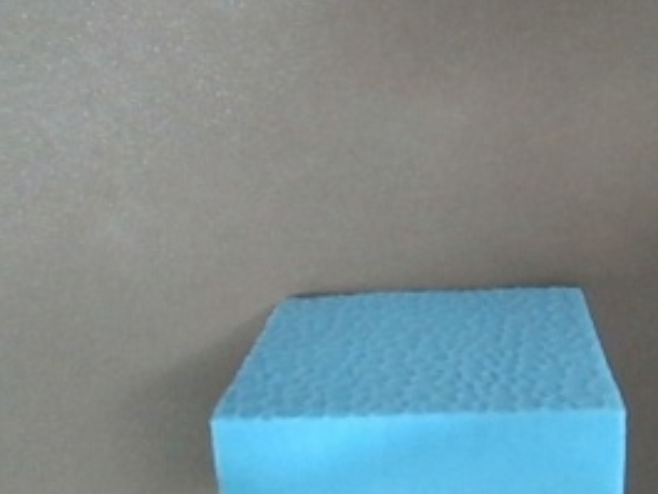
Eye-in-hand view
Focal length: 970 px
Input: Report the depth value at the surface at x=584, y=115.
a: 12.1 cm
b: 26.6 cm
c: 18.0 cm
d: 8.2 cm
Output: c
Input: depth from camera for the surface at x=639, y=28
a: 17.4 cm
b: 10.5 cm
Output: a
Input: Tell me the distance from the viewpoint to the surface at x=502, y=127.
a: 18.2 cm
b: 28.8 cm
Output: a
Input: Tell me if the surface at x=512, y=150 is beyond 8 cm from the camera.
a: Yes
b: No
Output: a
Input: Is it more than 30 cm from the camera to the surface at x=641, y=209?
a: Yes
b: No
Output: b
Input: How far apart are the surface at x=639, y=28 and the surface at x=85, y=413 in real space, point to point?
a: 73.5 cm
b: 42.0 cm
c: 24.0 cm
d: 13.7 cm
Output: d
